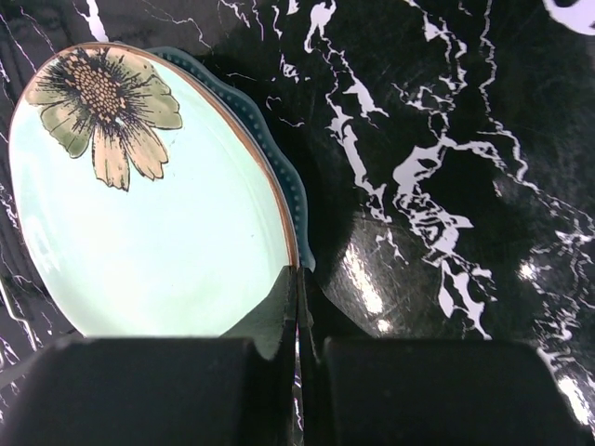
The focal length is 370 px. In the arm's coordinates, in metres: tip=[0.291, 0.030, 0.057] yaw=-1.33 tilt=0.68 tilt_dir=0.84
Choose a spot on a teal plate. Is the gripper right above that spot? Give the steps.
Teal plate: pixel (243, 107)
Where the gripper would land: (335, 237)
Error right in the picture ≈ -0.033 m
Error up in the picture ≈ 0.065 m
Picture right, in the arm's axes = (cos(yaw), sin(yaw)) = (cos(-1.33), sin(-1.33)) = (0.238, -0.971)
Picture up, in the arm's axes = (-sin(yaw), cos(yaw)) = (0.971, 0.238)
Move = error right * picture right + error up * picture up = -0.033 * (0.238, -0.971) + 0.065 * (0.971, 0.238) = (0.055, 0.048) m
Target = tip + move = (0.291, 0.030) + (0.055, 0.048) = (0.346, 0.078) m
Length of the move = sqrt(0.055^2 + 0.048^2) = 0.073 m
Lined up (within 0.02 m)? 0.073 >= 0.02, so no
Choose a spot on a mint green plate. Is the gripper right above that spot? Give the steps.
Mint green plate: pixel (155, 216)
Where the gripper would land: (335, 237)
Error right in the picture ≈ -0.094 m
Error up in the picture ≈ 0.009 m
Picture right, in the arm's axes = (cos(yaw), sin(yaw)) = (cos(-1.33), sin(-1.33)) = (0.238, -0.971)
Picture up, in the arm's axes = (-sin(yaw), cos(yaw)) = (0.971, 0.238)
Move = error right * picture right + error up * picture up = -0.094 * (0.238, -0.971) + 0.009 * (0.971, 0.238) = (-0.014, 0.093) m
Target = tip + move = (0.291, 0.030) + (-0.014, 0.093) = (0.277, 0.123) m
Length of the move = sqrt((-0.014)^2 + 0.093^2) = 0.094 m
Lined up (within 0.02 m)? 0.094 >= 0.02, so no
